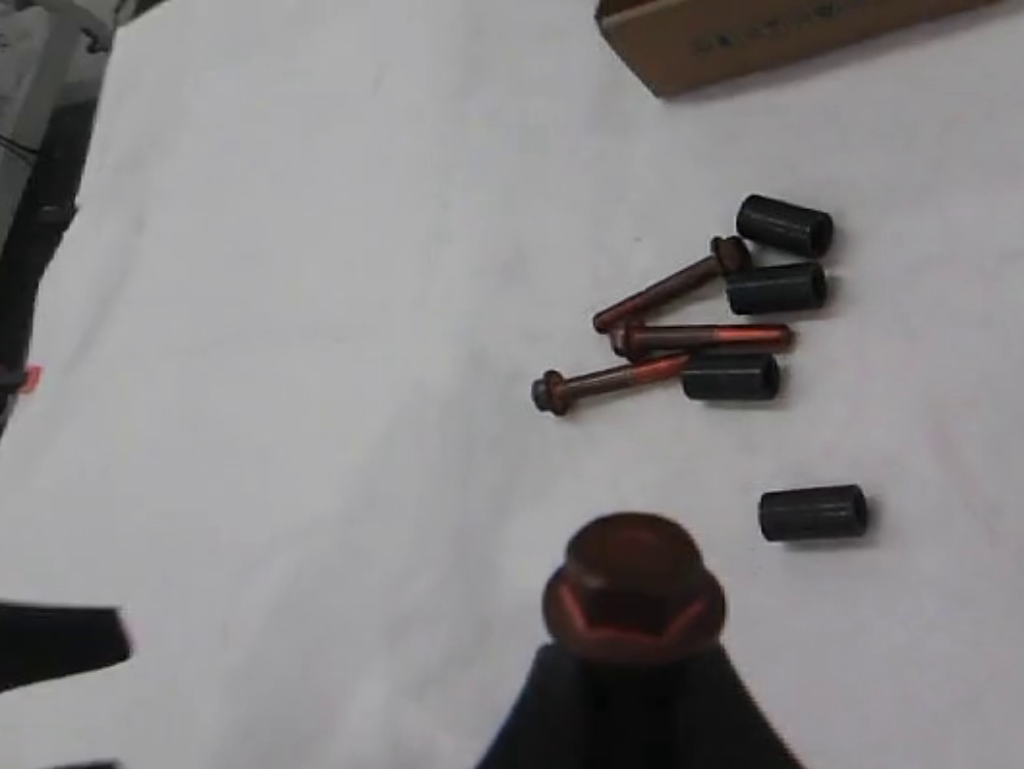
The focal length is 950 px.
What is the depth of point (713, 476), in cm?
36.3
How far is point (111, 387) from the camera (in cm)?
60.1
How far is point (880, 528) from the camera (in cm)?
32.4
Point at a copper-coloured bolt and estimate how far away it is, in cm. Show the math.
Location: (634, 342)
Endpoints: (611, 342), (791, 342)
Span in the image = 791 - 611 = 180 px
Actual span: about 7.4 cm
Depth = focal length * actual span / span in the image = 950 * 7.4 / 180 = 39.1 cm
